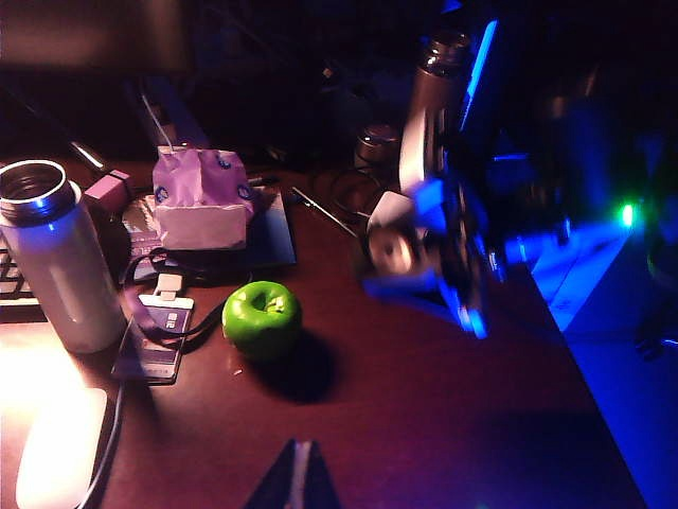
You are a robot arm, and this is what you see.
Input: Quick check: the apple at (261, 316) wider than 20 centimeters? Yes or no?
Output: no
